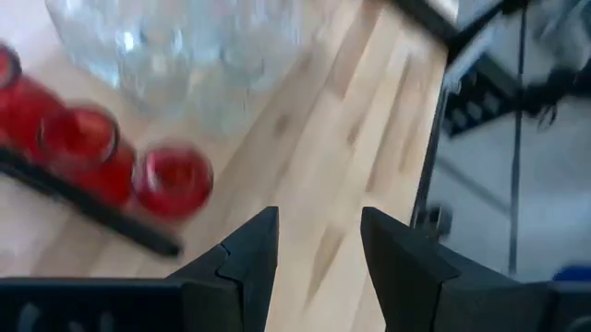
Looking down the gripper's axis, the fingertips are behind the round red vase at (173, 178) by 7 centimetres.
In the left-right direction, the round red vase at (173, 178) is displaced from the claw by 9 centimetres to the left.
